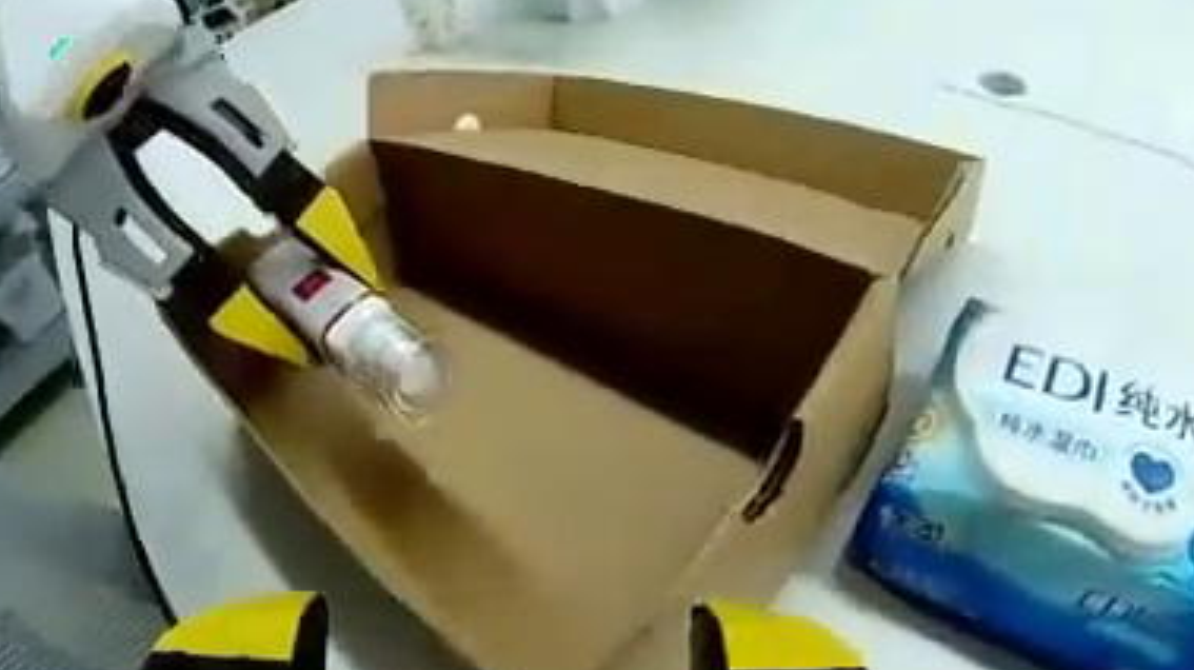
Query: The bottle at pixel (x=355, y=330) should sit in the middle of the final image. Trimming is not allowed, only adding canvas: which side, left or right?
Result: left
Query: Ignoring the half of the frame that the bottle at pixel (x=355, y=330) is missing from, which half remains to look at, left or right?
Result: left
